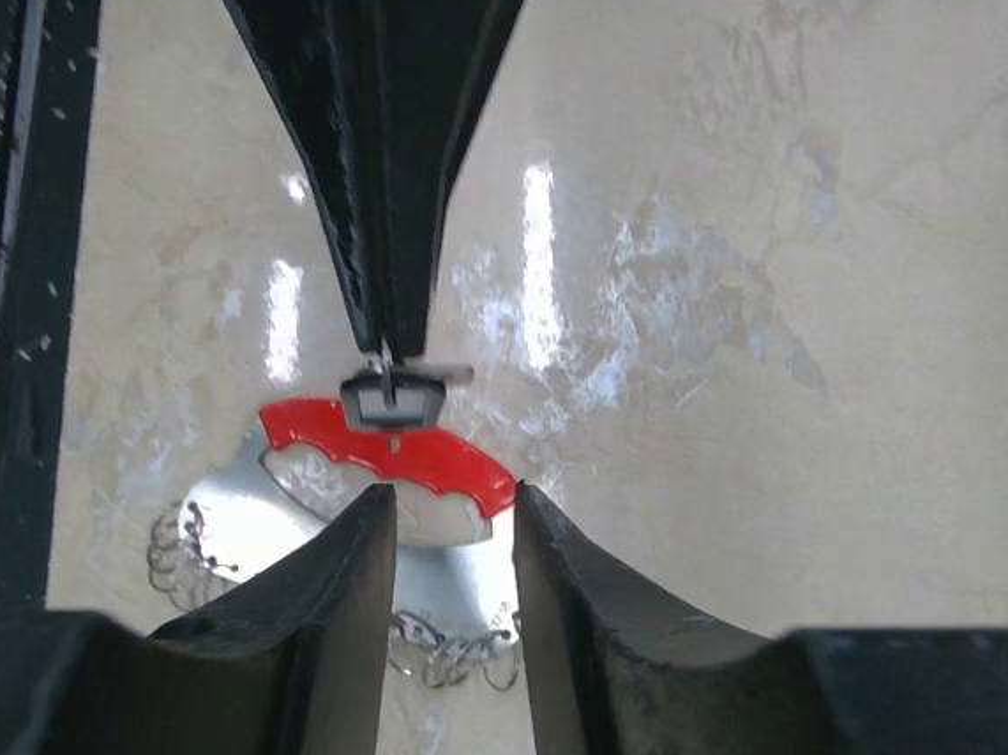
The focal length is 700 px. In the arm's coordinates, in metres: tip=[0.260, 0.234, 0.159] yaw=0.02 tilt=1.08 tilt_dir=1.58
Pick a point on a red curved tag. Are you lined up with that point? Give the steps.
Red curved tag: at (433, 457)
Where the gripper would land, going straight down: (447, 526)
Offset right in the image ≈ -0.006 m
Offset up in the image ≈ 0.029 m
Image right, in the arm's axes = (cos(yaw), sin(yaw)) = (cos(0.02), sin(0.02)) = (1.000, 0.020)
Image up, in the arm's axes = (-sin(yaw), cos(yaw)) = (-0.020, 1.000)
Move = offset right × image right + offset up × image up = -0.006 × (1.000, 0.020) + 0.029 × (-0.020, 1.000) = (-0.007, 0.029) m
Target = tip + move = (0.260, 0.234) + (-0.007, 0.029) = (0.253, 0.263) m
Length of the move = √((-0.007)² + 0.029²) = 0.030 m
Lined up (within 0.02 m)? 0.030 ≥ 0.02, so no
